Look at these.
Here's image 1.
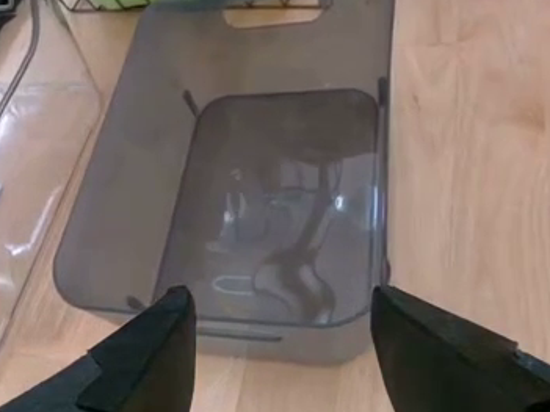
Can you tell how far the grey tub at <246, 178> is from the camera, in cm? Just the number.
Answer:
31.6
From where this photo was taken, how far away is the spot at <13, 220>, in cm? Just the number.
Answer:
33.6
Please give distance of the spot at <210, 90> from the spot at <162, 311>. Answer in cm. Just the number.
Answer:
27.7
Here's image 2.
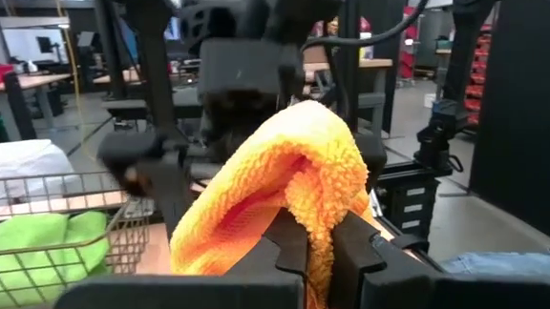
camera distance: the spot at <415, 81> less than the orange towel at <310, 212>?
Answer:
no
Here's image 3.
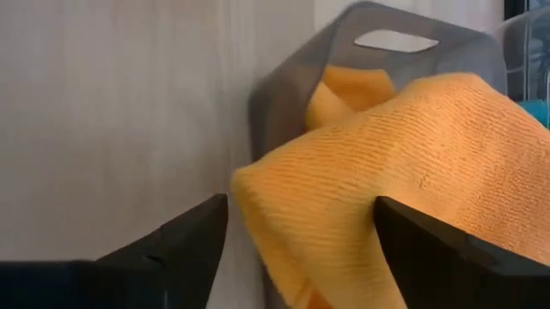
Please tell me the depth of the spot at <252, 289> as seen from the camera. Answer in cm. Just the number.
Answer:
17.1
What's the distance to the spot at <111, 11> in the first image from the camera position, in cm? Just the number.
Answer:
43.9
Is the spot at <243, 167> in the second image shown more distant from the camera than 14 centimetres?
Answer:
no
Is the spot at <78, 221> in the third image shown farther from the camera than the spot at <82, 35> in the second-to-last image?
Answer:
no
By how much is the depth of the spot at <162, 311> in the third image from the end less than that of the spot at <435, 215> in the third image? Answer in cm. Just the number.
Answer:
3.3
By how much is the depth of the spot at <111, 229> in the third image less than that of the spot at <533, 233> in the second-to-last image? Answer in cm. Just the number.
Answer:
170.1
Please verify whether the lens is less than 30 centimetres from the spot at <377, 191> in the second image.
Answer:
no
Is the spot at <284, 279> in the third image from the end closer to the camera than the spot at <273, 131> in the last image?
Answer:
no
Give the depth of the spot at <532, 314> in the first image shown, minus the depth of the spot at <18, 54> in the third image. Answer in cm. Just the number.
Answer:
13.1
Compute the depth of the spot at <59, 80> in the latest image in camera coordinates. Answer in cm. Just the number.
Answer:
12.1
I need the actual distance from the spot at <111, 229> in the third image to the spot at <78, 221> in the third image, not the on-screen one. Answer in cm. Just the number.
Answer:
1.4
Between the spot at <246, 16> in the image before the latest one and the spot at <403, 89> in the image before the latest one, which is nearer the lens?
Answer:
spot at <246, 16> in the image before the latest one
